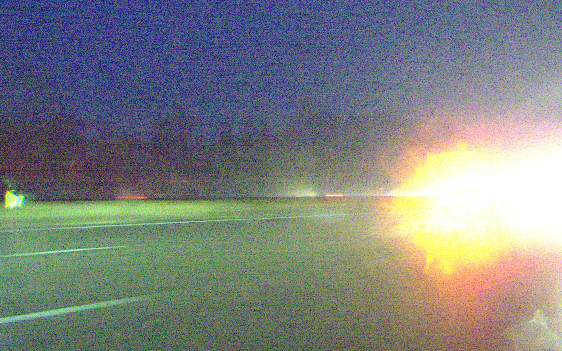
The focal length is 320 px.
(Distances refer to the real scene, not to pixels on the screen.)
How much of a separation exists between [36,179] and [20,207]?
28.5m

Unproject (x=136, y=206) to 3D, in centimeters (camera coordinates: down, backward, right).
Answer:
(114, -1197, -552)

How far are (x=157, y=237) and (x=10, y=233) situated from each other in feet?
11.8

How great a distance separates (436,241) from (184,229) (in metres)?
7.17

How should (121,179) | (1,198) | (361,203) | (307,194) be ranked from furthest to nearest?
(121,179) → (307,194) → (361,203) → (1,198)

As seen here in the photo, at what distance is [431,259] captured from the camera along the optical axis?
6.52 m

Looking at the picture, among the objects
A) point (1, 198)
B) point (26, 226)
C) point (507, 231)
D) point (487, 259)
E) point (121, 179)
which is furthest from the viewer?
point (121, 179)

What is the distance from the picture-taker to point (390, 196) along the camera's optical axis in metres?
20.1

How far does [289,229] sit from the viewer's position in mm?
10107

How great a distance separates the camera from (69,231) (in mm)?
8833

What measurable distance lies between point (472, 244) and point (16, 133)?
4049 cm

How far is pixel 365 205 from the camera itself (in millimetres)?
18500

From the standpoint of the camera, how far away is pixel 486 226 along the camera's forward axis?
38.7ft

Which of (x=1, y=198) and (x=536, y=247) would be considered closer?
(x=536, y=247)

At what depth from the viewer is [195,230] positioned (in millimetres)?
9543

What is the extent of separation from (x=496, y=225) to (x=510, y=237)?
2.82 meters

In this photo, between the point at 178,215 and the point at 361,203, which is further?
the point at 361,203

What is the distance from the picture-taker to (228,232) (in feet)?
30.0

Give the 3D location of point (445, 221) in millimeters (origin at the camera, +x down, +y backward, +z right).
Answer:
(1633, -11837, 6061)

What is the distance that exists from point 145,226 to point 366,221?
8.11 m

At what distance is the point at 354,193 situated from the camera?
22076 mm

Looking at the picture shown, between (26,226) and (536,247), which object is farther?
(26,226)

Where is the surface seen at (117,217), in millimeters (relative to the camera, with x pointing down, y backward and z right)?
(1490, -11455, -5969)
